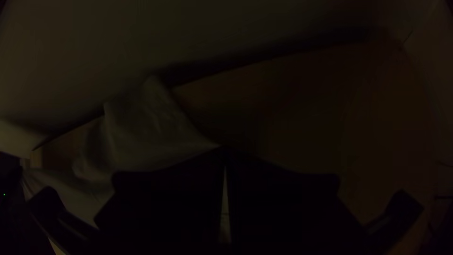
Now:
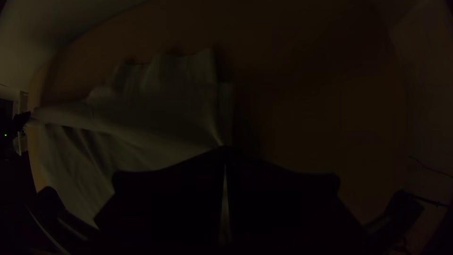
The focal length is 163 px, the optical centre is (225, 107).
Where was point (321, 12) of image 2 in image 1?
[350, 100]
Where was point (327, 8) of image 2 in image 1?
[358, 86]
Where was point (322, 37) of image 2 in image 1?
[353, 152]
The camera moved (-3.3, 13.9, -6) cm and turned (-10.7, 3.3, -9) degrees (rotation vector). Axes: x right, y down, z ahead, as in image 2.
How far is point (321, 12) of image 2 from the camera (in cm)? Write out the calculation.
Same point in image 1: (350, 100)
Lens distortion: too large to triangulate
Depth ≈ 19.1 cm
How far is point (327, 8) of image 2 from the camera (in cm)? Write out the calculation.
Same point in image 1: (358, 86)
Lens distortion: too large to triangulate
Depth ≈ 19.0 cm
